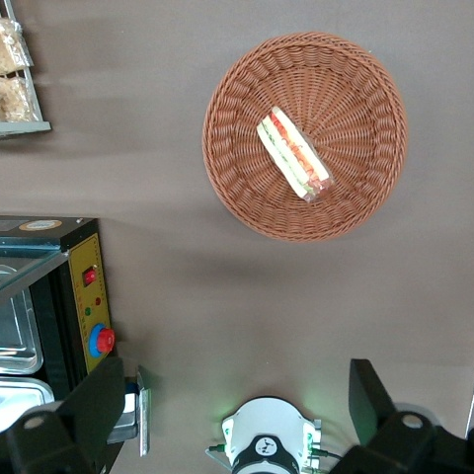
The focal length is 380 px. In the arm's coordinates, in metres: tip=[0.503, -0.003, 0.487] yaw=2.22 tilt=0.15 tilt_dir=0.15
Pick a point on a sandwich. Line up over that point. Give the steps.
Sandwich: at (292, 152)
Where the gripper would land: (279, 188)
Offset right in the picture ~ 0.022 m
Offset up in the picture ~ 0.062 m
Picture right, in the arm's axes = (cos(yaw), sin(yaw)) = (cos(2.22), sin(2.22)) = (-0.605, 0.797)
Picture up, in the arm's axes = (-sin(yaw), cos(yaw)) = (-0.797, -0.605)
Move = offset right * picture right + offset up * picture up = 0.022 * (-0.605, 0.797) + 0.062 * (-0.797, -0.605) = (-0.063, -0.020) m
Target = tip + move = (0.503, -0.003) + (-0.063, -0.020) = (0.440, -0.023) m
Length of the move = sqrt((-0.063)**2 + (-0.020)**2) = 0.066 m
Lined up before moving (within 0.02 m)? 0.066 >= 0.02, so no
